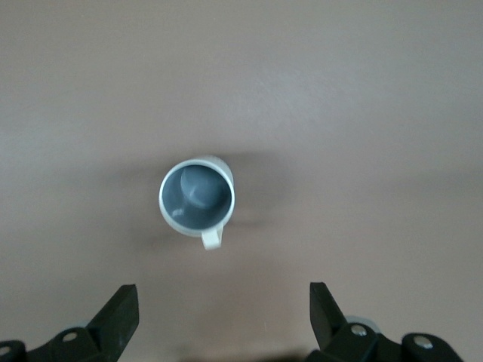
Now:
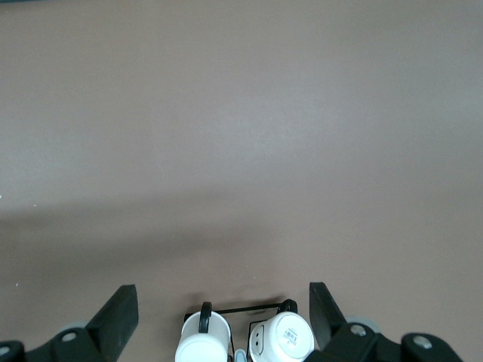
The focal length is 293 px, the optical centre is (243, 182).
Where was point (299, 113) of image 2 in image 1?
[330, 96]
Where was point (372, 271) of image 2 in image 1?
[430, 323]
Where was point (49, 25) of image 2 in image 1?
out of view
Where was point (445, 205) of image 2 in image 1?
out of view
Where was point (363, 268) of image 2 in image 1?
[417, 319]
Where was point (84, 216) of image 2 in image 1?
[22, 249]
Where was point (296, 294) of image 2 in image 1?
hidden
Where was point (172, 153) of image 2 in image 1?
[139, 160]
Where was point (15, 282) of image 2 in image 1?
out of view
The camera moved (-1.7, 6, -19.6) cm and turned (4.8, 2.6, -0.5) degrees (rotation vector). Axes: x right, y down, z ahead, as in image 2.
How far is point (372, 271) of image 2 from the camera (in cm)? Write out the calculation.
Match in image 1: (430, 323)
Lens distortion: small
Corrected for the turn = (430, 323) rotated by (-4.8, -2.6, 0.5) degrees = (418, 352)
Disparity in y = 352 - 271 = 81 px
Pixels from centre = 352 - 182 = 170 px
Depth = (focal length * move down - pixels from centre * move ahead) / disparity = (293 * 6 - 170 * (-19.6)) / 81 = (1758 - (-3332)) / 81 = 5090 / 81 = 62.8 cm
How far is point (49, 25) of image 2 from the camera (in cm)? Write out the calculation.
Match in image 1: out of view, so can't triangulate
Estimated depth ≈ 55.4 cm
